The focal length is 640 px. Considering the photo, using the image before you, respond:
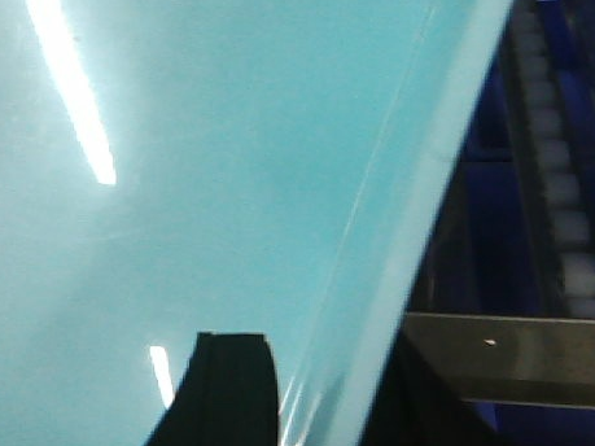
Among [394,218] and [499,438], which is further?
[394,218]

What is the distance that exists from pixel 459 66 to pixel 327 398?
5.9cm

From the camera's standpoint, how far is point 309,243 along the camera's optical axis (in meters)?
0.171

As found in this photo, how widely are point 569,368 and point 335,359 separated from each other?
33.0cm

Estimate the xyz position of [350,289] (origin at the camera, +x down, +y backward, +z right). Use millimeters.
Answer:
(14, -133, 11)

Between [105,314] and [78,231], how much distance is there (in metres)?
0.024

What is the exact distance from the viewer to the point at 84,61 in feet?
0.569

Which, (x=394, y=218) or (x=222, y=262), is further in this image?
(x=222, y=262)

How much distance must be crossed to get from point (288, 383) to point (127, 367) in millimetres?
48

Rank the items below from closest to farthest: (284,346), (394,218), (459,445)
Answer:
(459,445) < (394,218) < (284,346)

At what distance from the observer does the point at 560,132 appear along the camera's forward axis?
0.538 m

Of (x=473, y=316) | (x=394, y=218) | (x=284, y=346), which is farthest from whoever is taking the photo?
(x=473, y=316)

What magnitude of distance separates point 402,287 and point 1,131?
0.135 metres

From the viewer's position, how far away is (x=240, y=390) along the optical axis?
0.092 m

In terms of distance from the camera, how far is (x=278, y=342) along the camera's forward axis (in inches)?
6.53

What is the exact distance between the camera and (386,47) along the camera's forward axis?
16.7 centimetres

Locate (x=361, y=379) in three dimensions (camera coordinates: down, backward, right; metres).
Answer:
(0.021, -0.088, 0.009)

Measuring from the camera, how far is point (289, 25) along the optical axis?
0.171 meters

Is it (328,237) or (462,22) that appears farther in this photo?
(328,237)

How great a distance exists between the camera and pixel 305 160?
171 millimetres

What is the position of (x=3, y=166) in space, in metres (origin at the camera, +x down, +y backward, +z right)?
(-0.016, -0.181, -0.083)

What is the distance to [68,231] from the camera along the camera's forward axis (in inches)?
7.00
